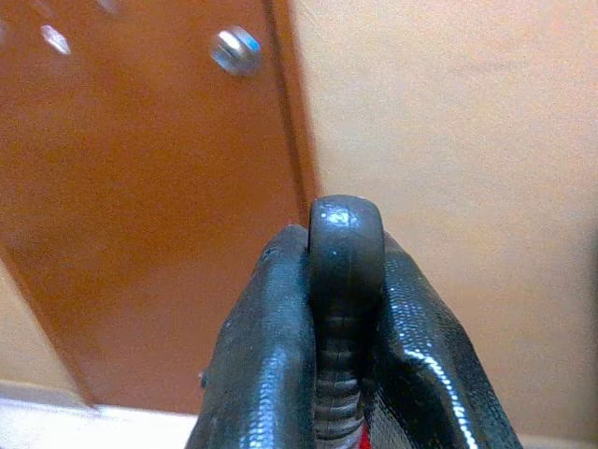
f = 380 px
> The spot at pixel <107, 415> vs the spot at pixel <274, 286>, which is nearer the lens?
The spot at pixel <274, 286>
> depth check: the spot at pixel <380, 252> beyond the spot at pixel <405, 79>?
No
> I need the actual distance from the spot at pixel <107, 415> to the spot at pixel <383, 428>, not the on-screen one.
1.275 meters
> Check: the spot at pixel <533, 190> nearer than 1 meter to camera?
Yes
